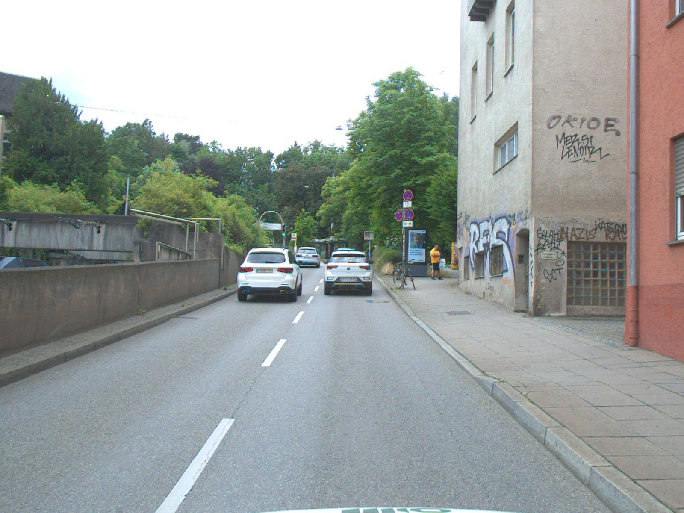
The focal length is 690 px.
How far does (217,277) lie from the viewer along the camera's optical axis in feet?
79.0

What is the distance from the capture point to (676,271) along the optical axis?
9.24 meters

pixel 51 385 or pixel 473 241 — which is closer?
pixel 51 385

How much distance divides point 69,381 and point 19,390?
616 mm

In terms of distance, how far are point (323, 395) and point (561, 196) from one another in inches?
412

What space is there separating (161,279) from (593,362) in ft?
35.2

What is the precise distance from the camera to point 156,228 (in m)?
25.2

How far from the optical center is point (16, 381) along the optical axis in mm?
8015

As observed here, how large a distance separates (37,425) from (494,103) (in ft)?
55.4

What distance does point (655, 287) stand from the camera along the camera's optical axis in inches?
387

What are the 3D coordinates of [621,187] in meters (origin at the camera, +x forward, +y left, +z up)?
(15.48, -6.34, 1.49)

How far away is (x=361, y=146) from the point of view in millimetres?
47332

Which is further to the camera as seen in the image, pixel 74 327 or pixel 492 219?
pixel 492 219

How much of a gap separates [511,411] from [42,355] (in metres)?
6.17

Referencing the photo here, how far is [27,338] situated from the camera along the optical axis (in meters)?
9.51

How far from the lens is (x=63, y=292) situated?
1068cm

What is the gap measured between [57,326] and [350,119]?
3872cm

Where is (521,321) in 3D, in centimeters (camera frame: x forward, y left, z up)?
(1441, -378, -131)

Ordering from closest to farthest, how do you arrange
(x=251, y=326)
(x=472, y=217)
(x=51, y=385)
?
1. (x=51, y=385)
2. (x=251, y=326)
3. (x=472, y=217)

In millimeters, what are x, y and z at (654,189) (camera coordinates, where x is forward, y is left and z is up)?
(9910, -4540, 934)

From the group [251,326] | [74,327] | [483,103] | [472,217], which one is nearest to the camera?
[74,327]

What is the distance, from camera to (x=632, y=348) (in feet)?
32.7

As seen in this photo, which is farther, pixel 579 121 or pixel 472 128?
pixel 472 128
